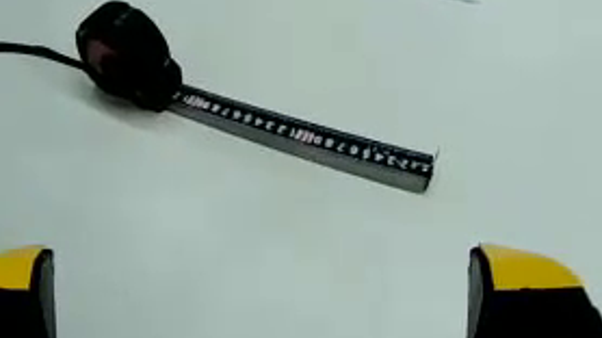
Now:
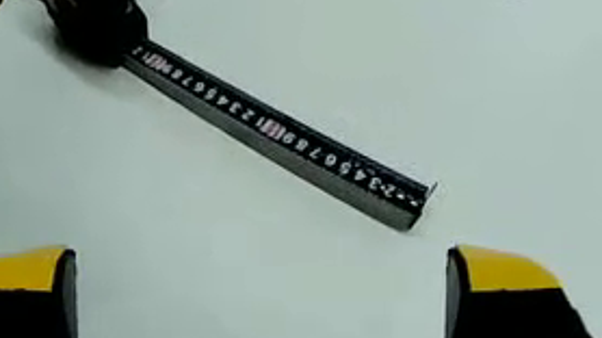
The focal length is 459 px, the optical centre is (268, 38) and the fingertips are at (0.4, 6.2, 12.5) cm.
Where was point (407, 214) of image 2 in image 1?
[420, 179]
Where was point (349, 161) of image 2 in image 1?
[368, 148]
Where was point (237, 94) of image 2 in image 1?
[268, 114]
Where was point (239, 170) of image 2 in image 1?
[274, 175]
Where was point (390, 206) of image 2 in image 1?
[406, 175]
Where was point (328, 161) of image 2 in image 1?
[352, 151]
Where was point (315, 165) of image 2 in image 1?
[343, 156]
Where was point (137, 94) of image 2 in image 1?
[181, 129]
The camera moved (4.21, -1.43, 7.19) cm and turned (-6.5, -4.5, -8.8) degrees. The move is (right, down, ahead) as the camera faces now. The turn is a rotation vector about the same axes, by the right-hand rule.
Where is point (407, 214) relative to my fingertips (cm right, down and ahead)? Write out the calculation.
Same point in image 1: (420, 179)
Lens distortion: noticeable, but triangulation still works here
Without the rotation = (420, 179) rotated by (6.5, 4.5, 8.8) degrees = (436, 151)
Disparity in y = 151 - 214 = -63 px
Pixels from centre = 151 - 38 = 113 px
Depth = (focal length × move down - pixels from centre × move ahead) / disparity = (459 × (-1.43) - 113 × 7.19) / (-63) = (-656.37 - 812.47) / (-63) = -1468.84 / (-63) = 23.3 cm
Right of the camera ≈ 7.7 cm
Down from the camera ≈ 9.7 cm
From the fingertips = (right, down, depth) - fingertips = (7.7, 9.7, 23.3) - (0.4, 6.2, 12.5) = (7.3, 3.5, 10.8) cm
Is that point where the fingertips would close? no
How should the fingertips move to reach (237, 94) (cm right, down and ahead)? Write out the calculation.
Same point in image 1: (268, 114)
Lens distortion: small
Without the rotation = (268, 114) rotated by (6.5, 4.5, 8.8) degrees = (296, 63)
Disparity in x = 296 - 237 = 59 px
Pixels from centre = 296 - 268 = 28 px
Depth = (focal length × move right - pixels from centre × move ahead) / disparity = (459 × 4.21 - 28 × 7.19) / 59 = (1932.39 - 201.32) / 59 = 1731.07 / 59 = 29.3 cm
Right of the camera = (x - centre x) × depth / focal length = (237 - 268) × 29.3 / 459 = -2.0 cm
Down from the camera = (y - centre y) × depth / focal length = (94 - 38) × 29.3 / 459 = 3.6 cm
From the fingertips = (right, down, depth) - fingertips = (-2.0, 3.6, 29.3) - (0.4, 6.2, 12.5) = (-2.4, -2.6, 16.8) cm
Is that point where the fingertips would close? no
